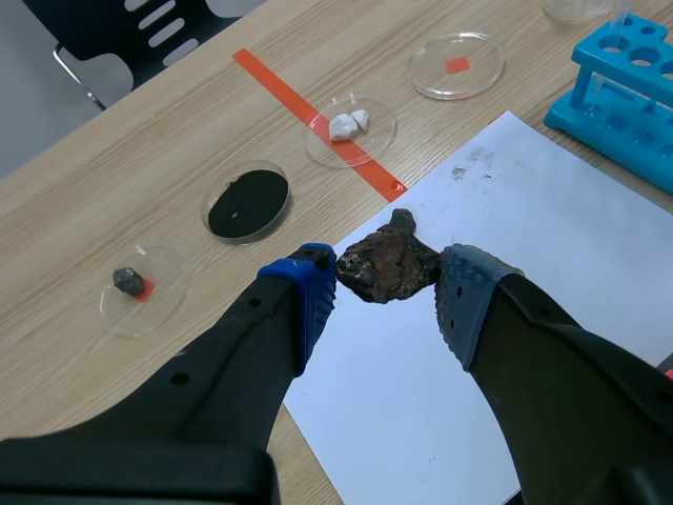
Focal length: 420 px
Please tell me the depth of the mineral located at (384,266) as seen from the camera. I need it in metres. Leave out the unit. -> 0.142
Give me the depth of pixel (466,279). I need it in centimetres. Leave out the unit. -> 12.3
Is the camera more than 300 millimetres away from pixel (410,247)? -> no
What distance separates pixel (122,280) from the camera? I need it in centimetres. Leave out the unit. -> 36.8
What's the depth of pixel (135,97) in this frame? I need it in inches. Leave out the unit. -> 21.1
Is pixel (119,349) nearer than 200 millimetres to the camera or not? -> no
